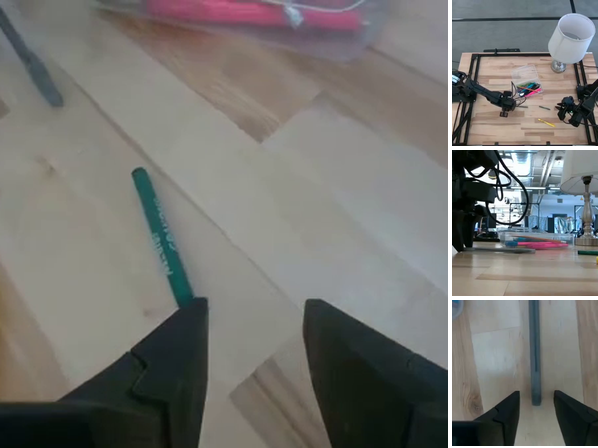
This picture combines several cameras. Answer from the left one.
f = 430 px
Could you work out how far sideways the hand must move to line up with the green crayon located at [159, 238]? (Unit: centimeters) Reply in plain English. The horizontal offset in the image from the tool tip to the green crayon located at [159, 238] is 3.9 cm left.
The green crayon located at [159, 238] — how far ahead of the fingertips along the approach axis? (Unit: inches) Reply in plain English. Projected onto the approach axis, the distance from the fingertips to the green crayon located at [159, 238] comes to 3.8 in.
